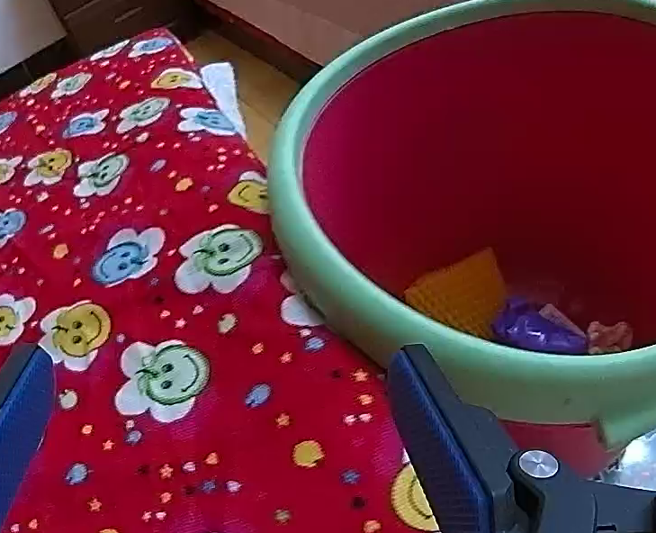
Point <276, 22> or the yellow sheet at <460, 293>, farther from camera? Answer: Point <276, 22>
Which would the camera see as farther away: point <627, 2> or the purple wrapper at <532, 324>? Answer: The purple wrapper at <532, 324>
What distance separates point <140, 193> from the camera? Answer: About 0.280 m
Looking at this photo, is point <528, 295> farther from the camera than point <121, 29>? Reply YES or NO. Answer: NO
Give the depth of point <492, 474> relative to the camera. Answer: About 0.081 m
please estimate depth for point <584, 170> Answer: About 0.339 m
